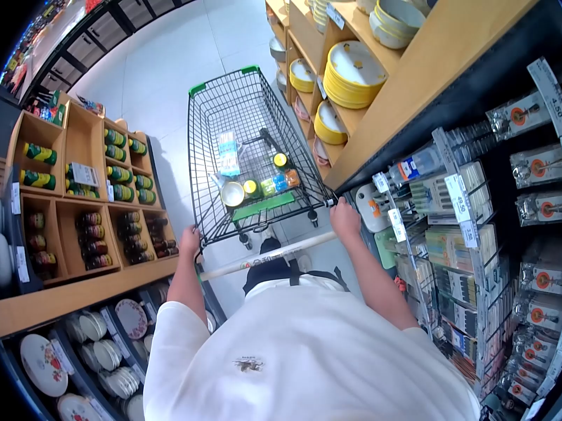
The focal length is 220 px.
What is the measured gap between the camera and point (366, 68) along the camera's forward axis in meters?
0.56

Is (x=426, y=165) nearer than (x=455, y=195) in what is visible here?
No

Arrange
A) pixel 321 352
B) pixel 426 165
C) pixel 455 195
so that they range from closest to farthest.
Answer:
pixel 321 352, pixel 455 195, pixel 426 165

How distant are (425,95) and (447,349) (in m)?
1.26

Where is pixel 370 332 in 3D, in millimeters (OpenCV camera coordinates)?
(142, 204, 296)

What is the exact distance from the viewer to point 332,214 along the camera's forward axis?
23.88 inches

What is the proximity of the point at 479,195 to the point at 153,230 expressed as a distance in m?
1.82

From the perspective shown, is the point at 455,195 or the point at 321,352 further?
the point at 455,195

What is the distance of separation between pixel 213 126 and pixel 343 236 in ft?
3.14

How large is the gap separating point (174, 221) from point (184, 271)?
1.23 metres

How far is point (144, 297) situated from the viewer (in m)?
0.84

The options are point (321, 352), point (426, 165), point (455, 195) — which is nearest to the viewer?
point (321, 352)

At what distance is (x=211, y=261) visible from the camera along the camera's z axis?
1.52m

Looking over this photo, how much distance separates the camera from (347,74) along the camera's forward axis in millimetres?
571

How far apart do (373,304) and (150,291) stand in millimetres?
989

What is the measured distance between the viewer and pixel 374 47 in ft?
1.18

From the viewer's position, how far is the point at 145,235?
4.043 feet

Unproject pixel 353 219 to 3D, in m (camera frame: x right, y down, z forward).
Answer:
(0.198, 0.024, 0.577)

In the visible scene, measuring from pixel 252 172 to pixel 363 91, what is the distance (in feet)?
2.37

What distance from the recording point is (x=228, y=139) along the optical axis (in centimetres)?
110.6

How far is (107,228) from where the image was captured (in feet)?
2.87

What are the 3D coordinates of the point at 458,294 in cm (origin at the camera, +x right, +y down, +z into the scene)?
(54.6, 26.4, 47.1)
